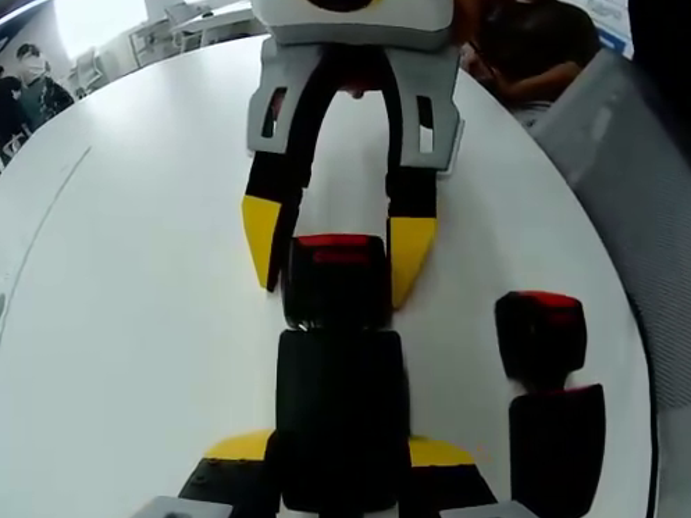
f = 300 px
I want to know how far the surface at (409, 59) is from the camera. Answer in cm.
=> 11.3
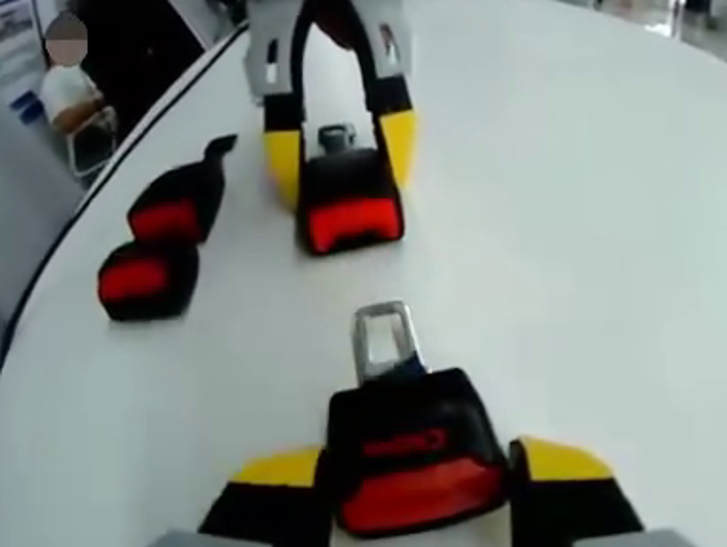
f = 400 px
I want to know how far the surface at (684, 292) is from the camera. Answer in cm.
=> 15.6
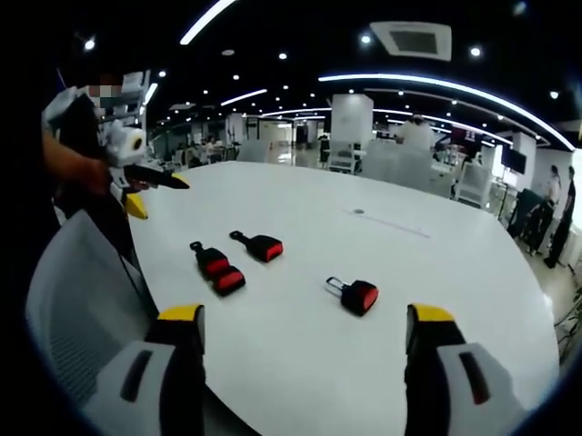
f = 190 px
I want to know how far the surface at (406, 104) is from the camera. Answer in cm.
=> 422.1
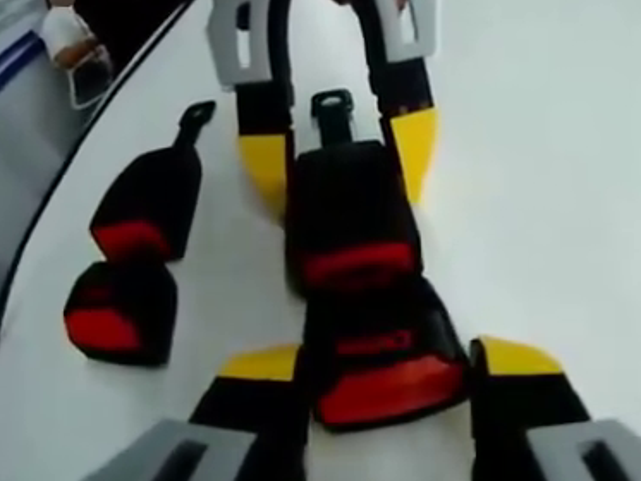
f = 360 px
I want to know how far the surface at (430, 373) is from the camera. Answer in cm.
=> 10.0
